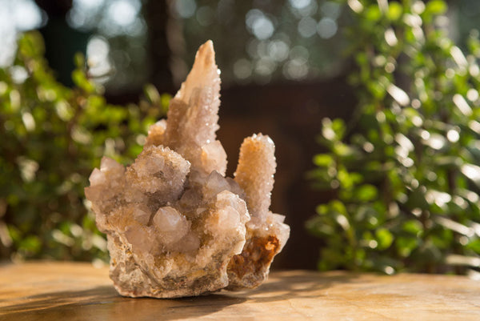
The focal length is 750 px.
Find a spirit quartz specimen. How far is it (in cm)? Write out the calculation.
Position in the image: (188, 202)
Edges: (174, 295), (210, 41)
Apparent span = √((210 - 174)² + (295 - 41)²) = 257 px
Real span ≈ 10.3 cm
Depth = focal length · real span / apparent span = 750 · 10.3 / 257 = 30.1 cm
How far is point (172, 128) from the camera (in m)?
0.32
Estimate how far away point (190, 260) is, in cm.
28.5
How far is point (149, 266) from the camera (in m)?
0.29
